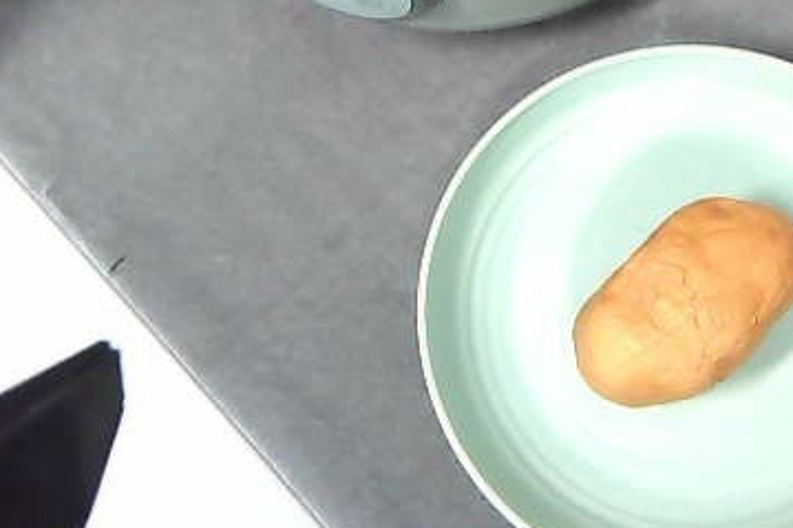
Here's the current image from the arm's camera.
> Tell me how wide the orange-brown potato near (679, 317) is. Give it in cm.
5.1
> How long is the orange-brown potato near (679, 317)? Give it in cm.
8.6
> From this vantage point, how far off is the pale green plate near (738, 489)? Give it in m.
0.360
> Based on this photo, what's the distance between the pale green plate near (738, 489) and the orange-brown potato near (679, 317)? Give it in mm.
77
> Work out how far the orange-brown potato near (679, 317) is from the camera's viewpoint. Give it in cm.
33.3
